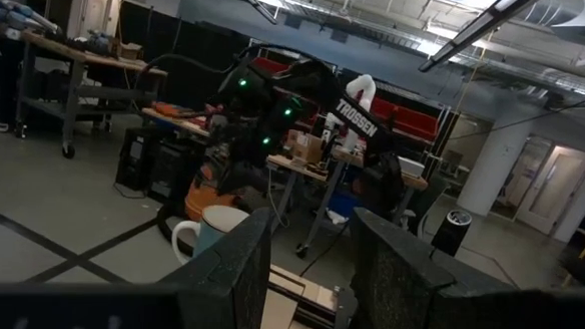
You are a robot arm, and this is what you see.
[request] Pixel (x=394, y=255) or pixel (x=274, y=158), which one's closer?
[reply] Pixel (x=394, y=255).
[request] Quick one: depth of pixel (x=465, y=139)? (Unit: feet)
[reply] About 16.6 feet.
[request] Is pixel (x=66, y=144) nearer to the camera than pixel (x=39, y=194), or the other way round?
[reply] Pixel (x=39, y=194).
